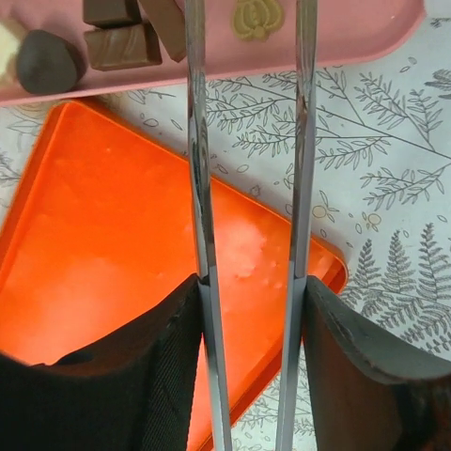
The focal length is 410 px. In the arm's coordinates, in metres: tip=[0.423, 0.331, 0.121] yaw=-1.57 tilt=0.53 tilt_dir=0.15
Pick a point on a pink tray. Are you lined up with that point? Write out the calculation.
Pink tray: at (366, 27)
Where the gripper would land: (270, 198)
Gap right in the picture ≈ 0.049 m
Gap up in the picture ≈ 0.094 m
Picture right, in the arm's axes = (cos(yaw), sin(yaw)) = (cos(-1.57), sin(-1.57)) = (0.001, -1.000)
Picture up, in the arm's axes = (-sin(yaw), cos(yaw)) = (1.000, 0.001)
Move = gap right × picture right + gap up × picture up = 0.049 × (0.001, -1.000) + 0.094 × (1.000, 0.001) = (0.094, -0.049) m
Goal = tip + move = (0.423, 0.331) + (0.094, -0.049) = (0.517, 0.282) m
Distance to move = √(0.094² + (-0.049)²) = 0.106 m
Lined up (within 0.02 m)? 0.106 ≥ 0.02, so no
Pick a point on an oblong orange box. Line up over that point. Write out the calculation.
Oblong orange box: at (95, 254)
Where the gripper would land: (270, 198)
Gap right in the picture ≈ -0.118 m
Gap up in the picture ≈ -0.041 m
Picture right, in the arm's axes = (cos(yaw), sin(yaw)) = (cos(-1.57), sin(-1.57)) = (0.001, -1.000)
Picture up, in the arm's axes = (-sin(yaw), cos(yaw)) = (1.000, 0.001)
Move = gap right × picture right + gap up × picture up = -0.118 × (0.001, -1.000) + (-0.041) × (1.000, 0.001) = (-0.041, 0.118) m
Goal = tip + move = (0.423, 0.331) + (-0.041, 0.118) = (0.382, 0.449) m
Distance to move = √((-0.041)² + 0.118²) = 0.125 m
Lined up before the move (within 0.02 m)? 0.125 ≥ 0.02, so no
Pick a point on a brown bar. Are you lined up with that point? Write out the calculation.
Brown bar: at (123, 47)
Where the gripper would land: (270, 198)
Gap right in the picture ≈ -0.074 m
Gap up in the picture ≈ 0.085 m
Picture right, in the arm's axes = (cos(yaw), sin(yaw)) = (cos(-1.57), sin(-1.57)) = (0.001, -1.000)
Picture up, in the arm's axes = (-sin(yaw), cos(yaw)) = (1.000, 0.001)
Move = gap right × picture right + gap up × picture up = -0.074 × (0.001, -1.000) + 0.085 × (1.000, 0.001) = (0.085, 0.074) m
Goal = tip + move = (0.423, 0.331) + (0.085, 0.074) = (0.508, 0.405) m
Distance to move = √(0.085² + 0.074²) = 0.113 m
Lined up (within 0.02 m)? 0.113 ≥ 0.02, so no
